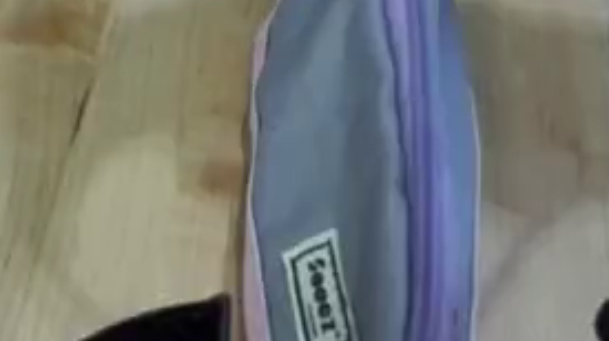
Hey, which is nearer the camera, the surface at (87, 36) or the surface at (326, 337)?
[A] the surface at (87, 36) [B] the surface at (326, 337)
B
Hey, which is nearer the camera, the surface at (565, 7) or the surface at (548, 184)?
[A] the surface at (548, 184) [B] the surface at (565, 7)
A
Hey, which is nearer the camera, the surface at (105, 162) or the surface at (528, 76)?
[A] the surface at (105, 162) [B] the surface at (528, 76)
A
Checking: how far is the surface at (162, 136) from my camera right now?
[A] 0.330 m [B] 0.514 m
A
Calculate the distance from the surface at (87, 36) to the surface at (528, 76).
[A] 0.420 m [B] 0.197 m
B
